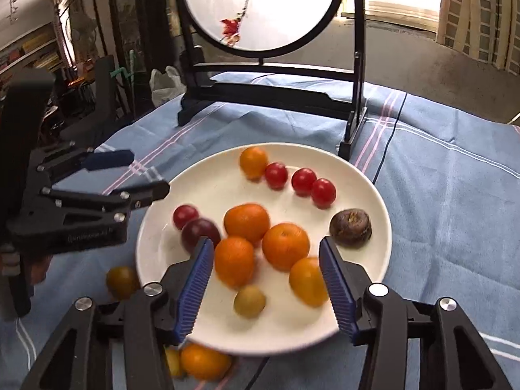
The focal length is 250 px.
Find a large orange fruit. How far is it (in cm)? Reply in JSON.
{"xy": [286, 243], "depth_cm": 20.5}
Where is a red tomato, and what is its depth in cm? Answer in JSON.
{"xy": [302, 180], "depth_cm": 27.5}
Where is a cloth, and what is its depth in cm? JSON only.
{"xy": [470, 189], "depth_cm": 26.4}
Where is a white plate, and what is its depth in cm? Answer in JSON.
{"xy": [215, 183], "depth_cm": 31.5}
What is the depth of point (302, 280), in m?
0.18
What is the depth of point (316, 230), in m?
0.25
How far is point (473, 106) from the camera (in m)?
0.70
